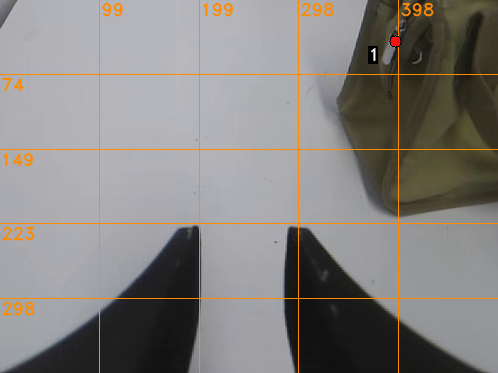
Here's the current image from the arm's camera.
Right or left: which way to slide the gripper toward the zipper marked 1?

right

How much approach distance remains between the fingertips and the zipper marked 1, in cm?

roughly 27.2 centimeters

